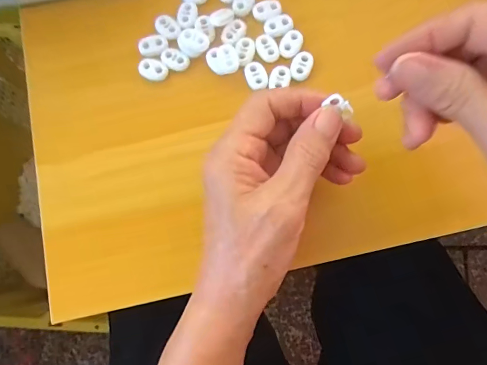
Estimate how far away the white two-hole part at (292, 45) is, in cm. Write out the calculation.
Endpoints: (291, 29), (291, 58)
Actual size ~ 2.1 cm
Size in the image = 58 - 29 = 29 px
Focal length ~ 380 px
Distance = focal length * actual size / size in the image = 380 * 2.1 / 29 = 27.5 cm
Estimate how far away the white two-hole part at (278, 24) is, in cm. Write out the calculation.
Endpoints: (264, 32), (292, 20)
Actual size ~ 2.3 cm
Size in the image = sqrt((292 - 264)**2 + (32 - 20)**2) = 30 px
Distance = focal length * actual size / size in the image = 380 * 2.3 / 30 = 29.1 cm
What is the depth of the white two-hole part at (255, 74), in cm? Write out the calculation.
Endpoints: (255, 61), (255, 90)
Actual size ~ 2.2 cm
Size in the image = 90 - 61 = 29 px
Distance = focal length * actual size / size in the image = 380 * 2.2 / 29 = 28.8 cm
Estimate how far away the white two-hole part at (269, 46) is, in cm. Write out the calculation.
Endpoints: (267, 34), (267, 63)
Actual size ~ 2.1 cm
Size in the image = 63 - 34 = 29 px
Distance = focal length * actual size / size in the image = 380 * 2.1 / 29 = 27.5 cm
